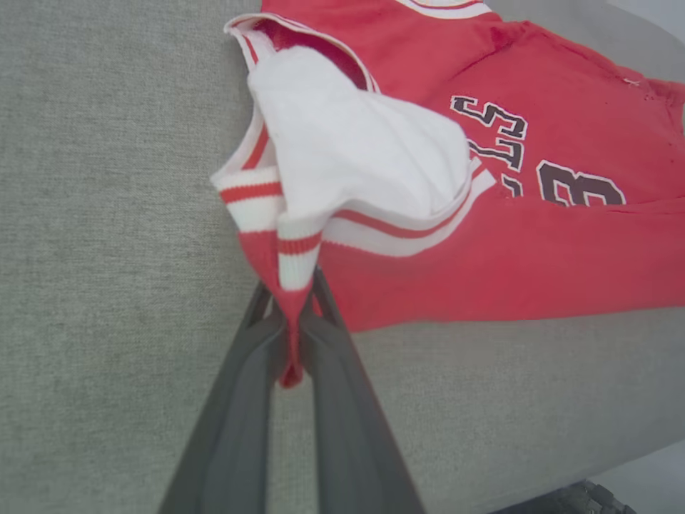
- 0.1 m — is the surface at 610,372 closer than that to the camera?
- No.
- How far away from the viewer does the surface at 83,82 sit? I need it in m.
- 0.160 m.
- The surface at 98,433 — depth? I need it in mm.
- 133 mm.
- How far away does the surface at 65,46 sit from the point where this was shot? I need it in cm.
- 16.3 cm.
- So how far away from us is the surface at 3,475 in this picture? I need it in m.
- 0.117 m.
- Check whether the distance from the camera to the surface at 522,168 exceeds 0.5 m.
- No.
